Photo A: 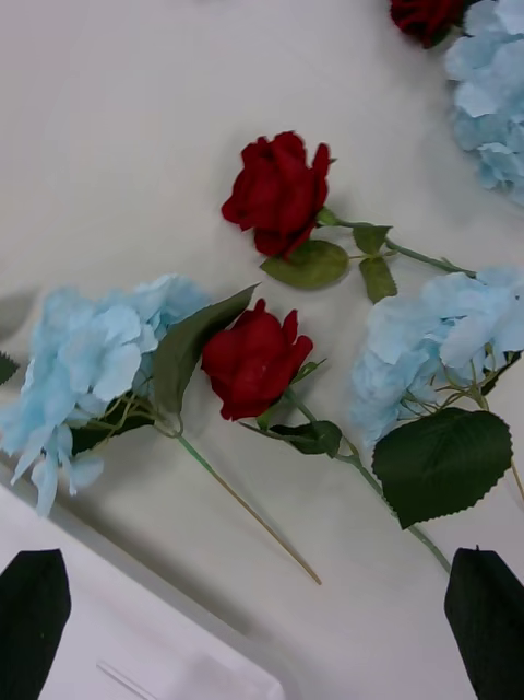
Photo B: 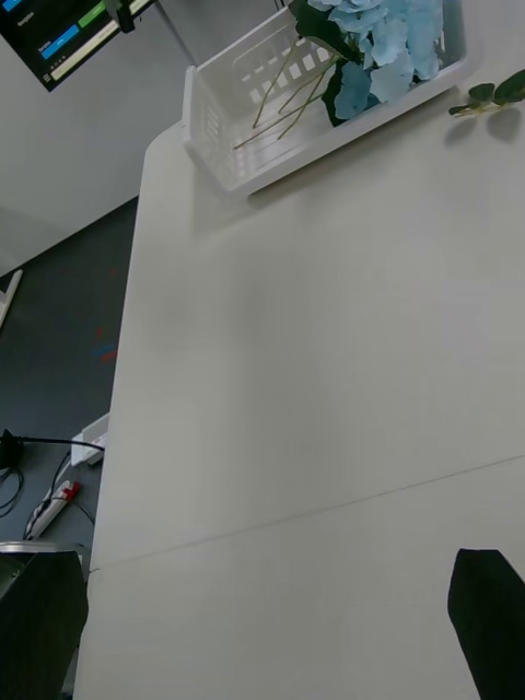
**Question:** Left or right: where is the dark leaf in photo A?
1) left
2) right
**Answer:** 2

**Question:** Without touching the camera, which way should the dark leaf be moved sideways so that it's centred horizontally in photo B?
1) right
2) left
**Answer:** 2

